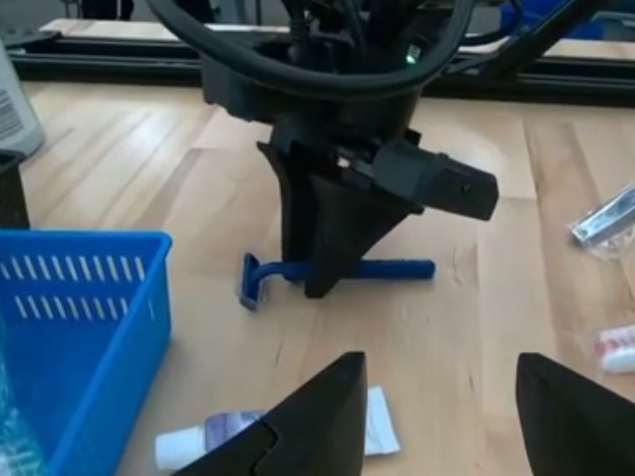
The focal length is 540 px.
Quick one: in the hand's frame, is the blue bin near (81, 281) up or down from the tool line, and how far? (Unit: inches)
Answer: down by 1.4 inches
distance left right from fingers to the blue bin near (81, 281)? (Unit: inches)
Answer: left by 6.8 inches
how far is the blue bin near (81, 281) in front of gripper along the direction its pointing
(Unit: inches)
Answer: about 6.5 inches
